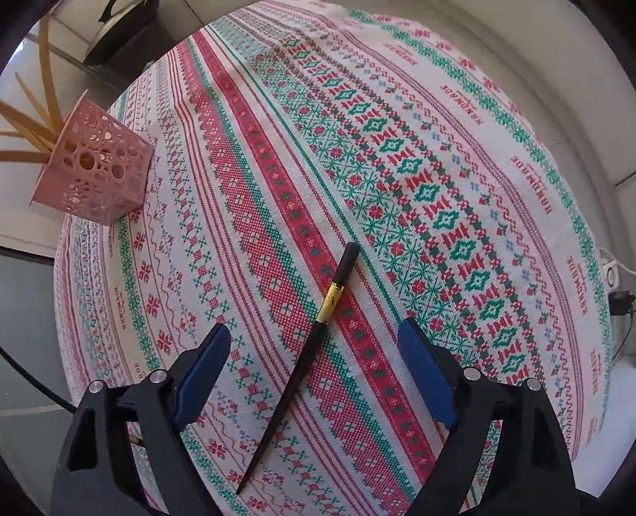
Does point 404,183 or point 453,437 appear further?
point 404,183

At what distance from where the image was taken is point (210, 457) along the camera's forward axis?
4.90 inches

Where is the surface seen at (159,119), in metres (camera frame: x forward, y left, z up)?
(0.181, 0.157, 0.146)

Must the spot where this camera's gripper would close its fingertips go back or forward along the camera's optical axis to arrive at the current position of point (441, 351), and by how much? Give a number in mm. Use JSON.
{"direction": "back", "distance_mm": 49}

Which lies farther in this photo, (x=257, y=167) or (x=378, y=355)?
(x=257, y=167)

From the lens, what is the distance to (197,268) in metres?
0.145

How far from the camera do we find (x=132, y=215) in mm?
174

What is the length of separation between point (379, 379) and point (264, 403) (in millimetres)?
67

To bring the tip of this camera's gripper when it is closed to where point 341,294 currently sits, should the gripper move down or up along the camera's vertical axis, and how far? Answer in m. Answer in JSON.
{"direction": "up", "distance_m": 0.020}

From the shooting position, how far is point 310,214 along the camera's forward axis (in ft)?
0.432

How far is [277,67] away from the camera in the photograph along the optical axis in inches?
6.17

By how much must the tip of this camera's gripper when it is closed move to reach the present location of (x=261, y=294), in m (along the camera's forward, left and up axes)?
(0.002, 0.030, 0.019)

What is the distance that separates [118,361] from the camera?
15.8cm

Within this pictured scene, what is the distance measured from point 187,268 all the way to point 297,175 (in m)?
0.093

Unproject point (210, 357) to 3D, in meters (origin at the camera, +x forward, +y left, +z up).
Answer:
(0.089, 0.042, -0.039)

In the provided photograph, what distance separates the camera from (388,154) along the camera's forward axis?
0.126 metres

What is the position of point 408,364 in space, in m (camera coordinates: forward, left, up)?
(0.094, -0.041, -0.045)

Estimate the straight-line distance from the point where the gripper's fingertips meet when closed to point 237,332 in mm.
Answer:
46

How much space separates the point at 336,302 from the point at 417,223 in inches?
2.29

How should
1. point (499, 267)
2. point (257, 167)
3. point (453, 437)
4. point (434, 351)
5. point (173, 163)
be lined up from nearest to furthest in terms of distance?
point (453, 437), point (434, 351), point (499, 267), point (257, 167), point (173, 163)

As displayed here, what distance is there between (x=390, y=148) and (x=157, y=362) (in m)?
0.216

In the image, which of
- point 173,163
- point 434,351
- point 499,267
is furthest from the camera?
point 173,163

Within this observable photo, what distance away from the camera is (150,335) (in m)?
0.150

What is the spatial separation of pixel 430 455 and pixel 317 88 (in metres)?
0.249

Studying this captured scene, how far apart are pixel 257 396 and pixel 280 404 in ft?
0.050

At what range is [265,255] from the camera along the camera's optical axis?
5.29 inches

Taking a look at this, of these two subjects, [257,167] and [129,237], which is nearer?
[257,167]
